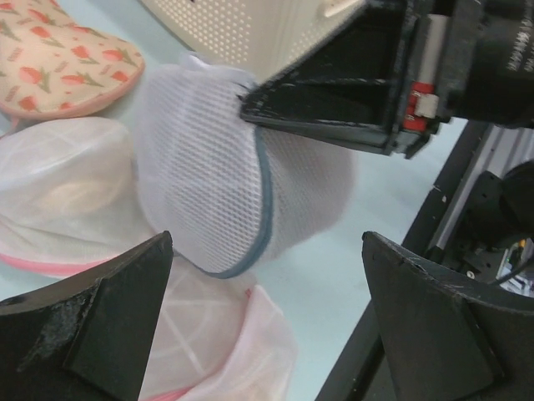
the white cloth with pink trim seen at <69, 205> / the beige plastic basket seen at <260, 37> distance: 29 cm.
